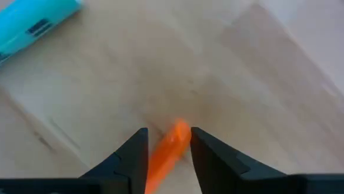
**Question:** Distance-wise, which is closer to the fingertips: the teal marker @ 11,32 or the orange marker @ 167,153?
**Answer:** The orange marker.

